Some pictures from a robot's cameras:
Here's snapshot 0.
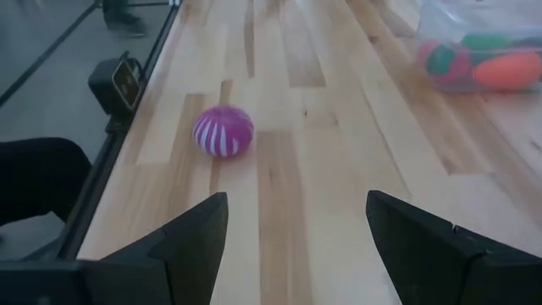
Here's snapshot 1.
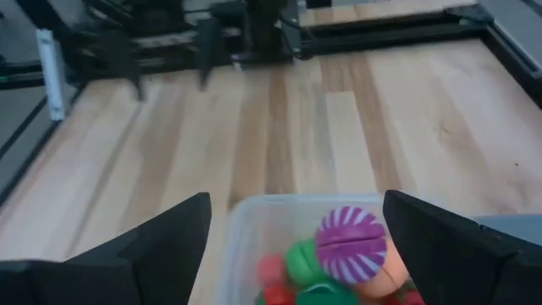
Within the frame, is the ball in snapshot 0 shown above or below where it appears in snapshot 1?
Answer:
Above.
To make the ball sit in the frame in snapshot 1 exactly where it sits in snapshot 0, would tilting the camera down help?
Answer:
Yes.
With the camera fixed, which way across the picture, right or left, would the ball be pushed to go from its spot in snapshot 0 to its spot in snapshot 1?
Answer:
Right.
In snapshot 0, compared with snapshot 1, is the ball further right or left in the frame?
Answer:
Left.
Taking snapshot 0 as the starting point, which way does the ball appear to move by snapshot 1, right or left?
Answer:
Right.
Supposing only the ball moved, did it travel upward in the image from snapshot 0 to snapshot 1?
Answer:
No.
